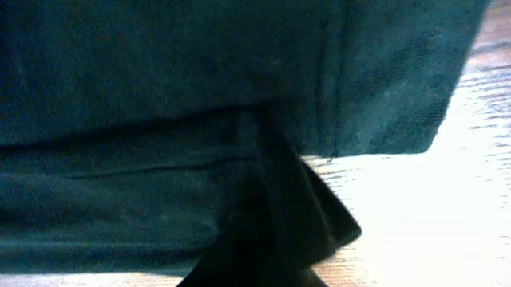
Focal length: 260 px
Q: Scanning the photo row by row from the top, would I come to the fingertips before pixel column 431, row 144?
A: No.
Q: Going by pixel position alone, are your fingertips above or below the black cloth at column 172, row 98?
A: Below.
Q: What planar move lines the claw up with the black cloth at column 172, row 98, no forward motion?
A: Left: 2.4 cm and up: 5.1 cm.
